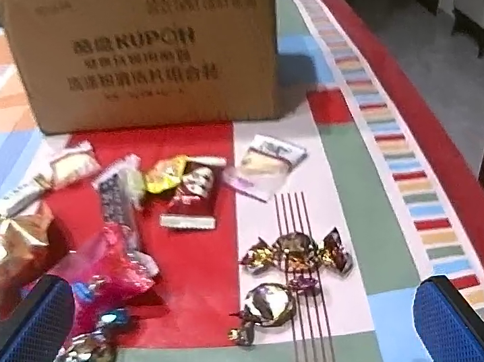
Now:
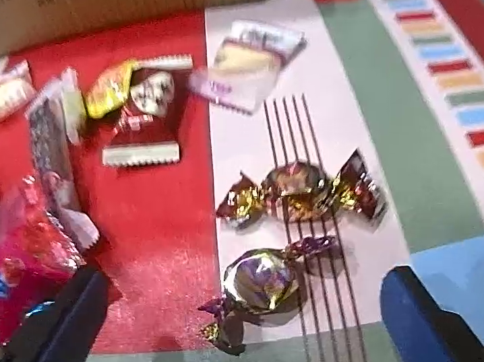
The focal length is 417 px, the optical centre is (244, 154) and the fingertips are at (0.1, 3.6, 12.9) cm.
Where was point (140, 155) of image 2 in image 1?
[187, 222]
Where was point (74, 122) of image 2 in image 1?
[137, 193]
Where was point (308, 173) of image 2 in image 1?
[302, 240]
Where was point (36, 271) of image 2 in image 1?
[117, 285]
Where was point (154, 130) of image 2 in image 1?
[199, 206]
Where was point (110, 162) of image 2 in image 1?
[165, 224]
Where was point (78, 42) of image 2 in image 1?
[133, 133]
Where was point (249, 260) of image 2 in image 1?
[262, 289]
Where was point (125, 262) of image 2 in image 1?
[175, 289]
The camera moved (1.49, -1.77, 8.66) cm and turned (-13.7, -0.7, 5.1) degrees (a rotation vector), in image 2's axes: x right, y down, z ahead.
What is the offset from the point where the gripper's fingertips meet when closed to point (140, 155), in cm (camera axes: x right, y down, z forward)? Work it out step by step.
Match in image 1: (187, 222)
Lens distortion: small
Corrected for the turn = (187, 222) rotated by (13.7, 0.7, -5.1) degrees = (195, 126)
Shift in x = 195 − 140 = 55 px
Pixels from centre = 195 − 244 = -49 px
Depth = (focal length × move right − pixels from centre × move ahead) / shift = (417 × 1.49 − (-49) × 8.66) / 55 = (621.33 − (-424.34)) / 55 = 1045.67 / 55 = 19.0 cm
Right of the camera = (x − centre x) × depth / focal length = (140 − 244) × 19.0 / 417 = -4.7 cm
Down from the camera = (y − centre y) × depth / focal length = (155 − 154) × 19.0 / 417 = 0.0 cm
Offset = (right, down, depth) − fingertips = (-4.7, 0.0, 19.0) − (0.1, 3.6, 12.9) = (-4.8, -3.6, 6.1) cm
Between the fingers? no
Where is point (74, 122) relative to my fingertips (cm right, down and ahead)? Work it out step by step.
Match in image 1: (137, 193)
Lens distortion: too large to triangulate
Depth by eye ≈ 19.6 cm
Right of the camera ≈ -8.5 cm
Down from the camera ≈ -1.6 cm
Offset = (right, down, depth) − fingertips = (-8.5, -1.6, 19.6) − (0.1, 3.6, 12.9) = (-8.6, -5.2, 6.7) cm
Between the fingers? no
